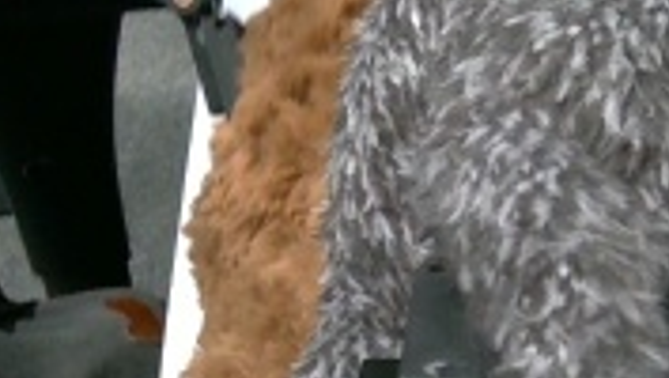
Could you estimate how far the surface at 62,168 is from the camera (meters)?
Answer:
0.500
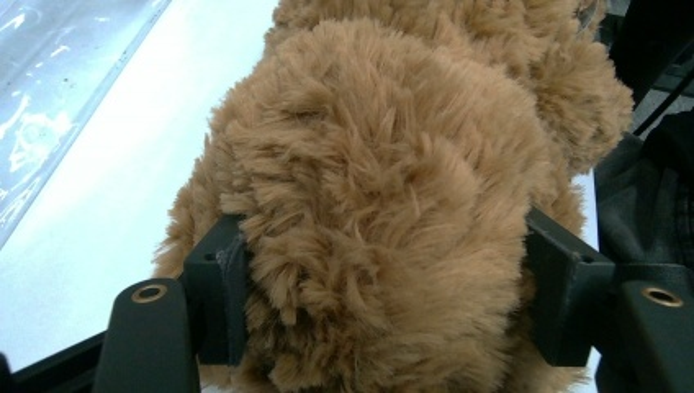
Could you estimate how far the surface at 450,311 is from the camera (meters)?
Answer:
0.070
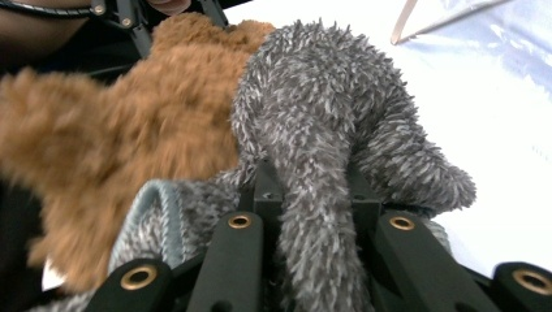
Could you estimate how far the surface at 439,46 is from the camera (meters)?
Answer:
0.316
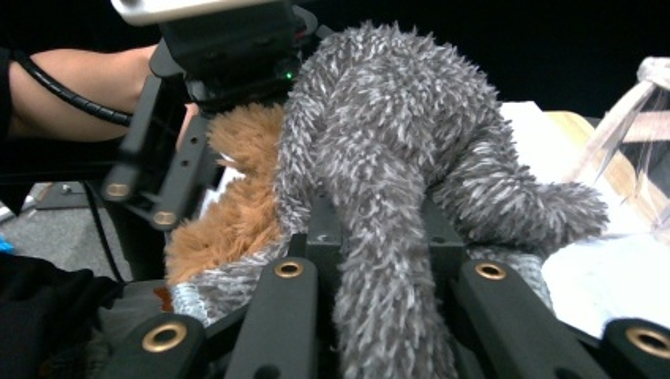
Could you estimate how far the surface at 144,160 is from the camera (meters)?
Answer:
0.137
